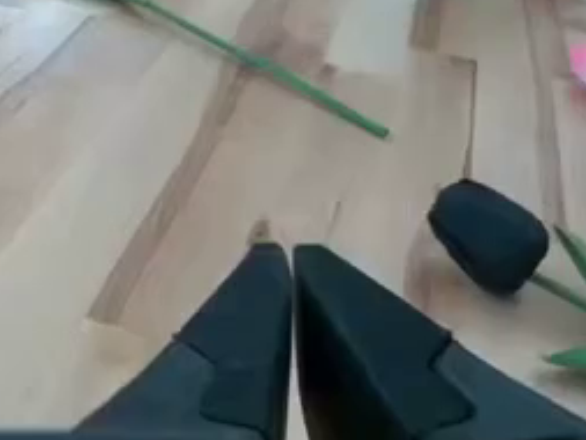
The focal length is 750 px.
Sliding the dark bud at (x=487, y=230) straight sideways out of the frame, which way is the shorter trip, left or right?
[A] left
[B] right
B
Could the gripper sweep through the whole left half of the photo and hit the dark bud?
[A] yes
[B] no
B
